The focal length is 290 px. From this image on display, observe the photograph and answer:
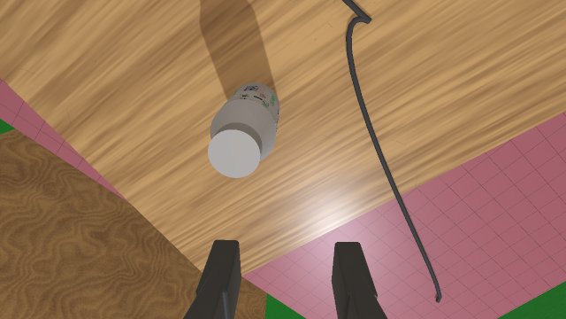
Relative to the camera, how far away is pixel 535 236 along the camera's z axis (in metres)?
0.313

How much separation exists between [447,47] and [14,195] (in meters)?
0.754

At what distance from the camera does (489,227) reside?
310 millimetres

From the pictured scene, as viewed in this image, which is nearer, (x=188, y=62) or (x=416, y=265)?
(x=188, y=62)

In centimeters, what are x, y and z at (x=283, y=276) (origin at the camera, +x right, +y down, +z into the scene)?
(0.1, 14.0, 34.7)

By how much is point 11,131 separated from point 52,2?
0.610 metres

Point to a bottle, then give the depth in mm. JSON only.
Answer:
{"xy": [244, 130], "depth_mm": 162}

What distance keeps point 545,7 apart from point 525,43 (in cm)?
2.7

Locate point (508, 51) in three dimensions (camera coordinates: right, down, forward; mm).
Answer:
(184, -88, 237)

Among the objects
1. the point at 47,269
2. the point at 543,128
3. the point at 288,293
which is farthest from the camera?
the point at 47,269

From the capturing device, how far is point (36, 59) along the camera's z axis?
25.0 cm

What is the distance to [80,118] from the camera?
10.68 inches

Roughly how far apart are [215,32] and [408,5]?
15.3 centimetres

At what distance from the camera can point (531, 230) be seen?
1.018 feet

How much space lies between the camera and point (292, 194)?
11.77 inches

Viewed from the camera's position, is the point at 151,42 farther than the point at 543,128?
No

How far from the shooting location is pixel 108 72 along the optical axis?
9.96 inches

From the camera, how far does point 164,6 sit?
0.757ft
